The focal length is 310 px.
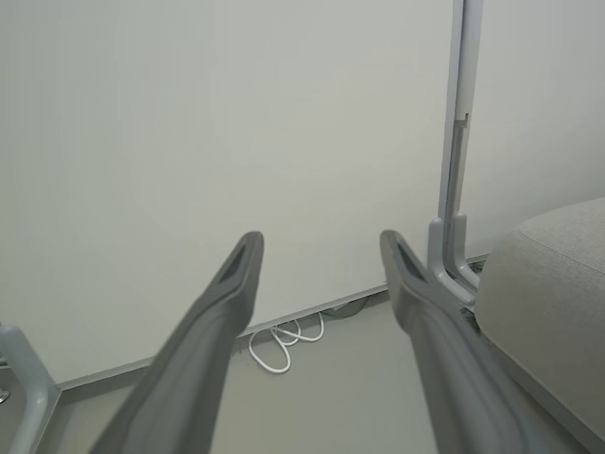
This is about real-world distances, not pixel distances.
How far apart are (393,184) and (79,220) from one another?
0.629m

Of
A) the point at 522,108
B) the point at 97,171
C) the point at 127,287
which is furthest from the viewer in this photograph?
the point at 522,108

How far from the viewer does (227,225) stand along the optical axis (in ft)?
2.100

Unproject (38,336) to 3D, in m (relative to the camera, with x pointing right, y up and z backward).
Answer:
(-0.508, -0.211, -0.623)

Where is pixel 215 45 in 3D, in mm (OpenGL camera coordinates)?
(-144, 303, -511)

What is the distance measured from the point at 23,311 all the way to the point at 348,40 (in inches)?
31.14

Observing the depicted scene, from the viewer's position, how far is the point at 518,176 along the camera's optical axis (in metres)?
0.814

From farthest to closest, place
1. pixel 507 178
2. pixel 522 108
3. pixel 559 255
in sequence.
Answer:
pixel 507 178, pixel 522 108, pixel 559 255

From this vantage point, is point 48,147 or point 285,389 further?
point 285,389

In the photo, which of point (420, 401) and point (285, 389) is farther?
point (285, 389)

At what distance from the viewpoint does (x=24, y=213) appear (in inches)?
21.05

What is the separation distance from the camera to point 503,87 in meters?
0.689

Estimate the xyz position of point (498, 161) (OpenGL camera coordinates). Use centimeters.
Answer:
(52.7, 17.7, -77.2)

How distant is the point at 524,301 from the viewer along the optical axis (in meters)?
0.477

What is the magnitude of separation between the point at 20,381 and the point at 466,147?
1.088 m

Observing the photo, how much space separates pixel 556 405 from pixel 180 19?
0.862 metres

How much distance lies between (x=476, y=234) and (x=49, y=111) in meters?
0.992

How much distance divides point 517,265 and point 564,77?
612 millimetres

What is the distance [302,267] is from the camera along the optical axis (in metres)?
0.729

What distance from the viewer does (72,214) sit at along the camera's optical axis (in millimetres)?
555

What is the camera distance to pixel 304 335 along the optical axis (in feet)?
2.654

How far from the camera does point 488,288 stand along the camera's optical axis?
563 mm

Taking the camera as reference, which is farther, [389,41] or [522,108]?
[522,108]
